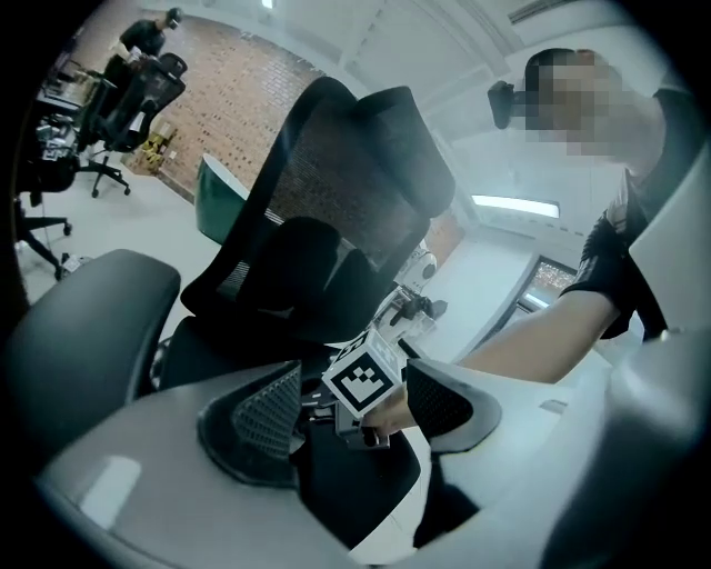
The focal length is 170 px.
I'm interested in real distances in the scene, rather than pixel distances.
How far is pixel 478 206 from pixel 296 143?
3337mm

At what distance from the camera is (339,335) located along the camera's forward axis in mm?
527

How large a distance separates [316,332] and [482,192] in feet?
10.417

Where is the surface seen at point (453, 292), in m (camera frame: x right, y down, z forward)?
(1.705, 0.164, 2.676)

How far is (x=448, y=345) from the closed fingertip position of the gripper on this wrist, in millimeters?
2798

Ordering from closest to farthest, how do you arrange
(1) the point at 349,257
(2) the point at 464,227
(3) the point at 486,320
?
(1) the point at 349,257
(3) the point at 486,320
(2) the point at 464,227

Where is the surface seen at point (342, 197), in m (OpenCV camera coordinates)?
(-0.028, -0.189, 0.344)

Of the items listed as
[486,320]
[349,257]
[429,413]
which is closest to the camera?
[429,413]

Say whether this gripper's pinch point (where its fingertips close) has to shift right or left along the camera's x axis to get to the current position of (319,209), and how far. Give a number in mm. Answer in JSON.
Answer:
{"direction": "left", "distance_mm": 82}

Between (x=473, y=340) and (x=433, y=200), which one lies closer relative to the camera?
(x=433, y=200)

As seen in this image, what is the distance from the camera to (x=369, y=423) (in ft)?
0.576

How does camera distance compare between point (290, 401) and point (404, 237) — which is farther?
point (404, 237)

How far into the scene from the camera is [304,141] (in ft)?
0.816

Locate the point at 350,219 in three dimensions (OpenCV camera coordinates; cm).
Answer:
(-1.2, -15.0, 37.8)

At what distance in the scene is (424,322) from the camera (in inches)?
97.84

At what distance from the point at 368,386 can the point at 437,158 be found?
1.845 feet

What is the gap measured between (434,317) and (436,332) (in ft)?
0.867

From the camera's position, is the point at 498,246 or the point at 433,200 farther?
the point at 498,246

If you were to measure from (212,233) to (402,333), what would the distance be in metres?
2.760

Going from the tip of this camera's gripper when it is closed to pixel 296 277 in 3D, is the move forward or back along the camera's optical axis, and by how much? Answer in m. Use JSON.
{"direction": "forward", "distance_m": 0.249}

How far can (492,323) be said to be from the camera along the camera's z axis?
2.082 meters

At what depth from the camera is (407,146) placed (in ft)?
1.143

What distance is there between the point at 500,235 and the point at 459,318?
171.7 centimetres

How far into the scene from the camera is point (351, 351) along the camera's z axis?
0.584ft

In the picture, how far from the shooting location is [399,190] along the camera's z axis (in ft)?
1.390

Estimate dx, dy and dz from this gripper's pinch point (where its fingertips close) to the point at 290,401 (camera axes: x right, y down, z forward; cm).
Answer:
(-4.2, 0.9, -3.5)

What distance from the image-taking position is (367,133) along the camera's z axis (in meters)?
0.296
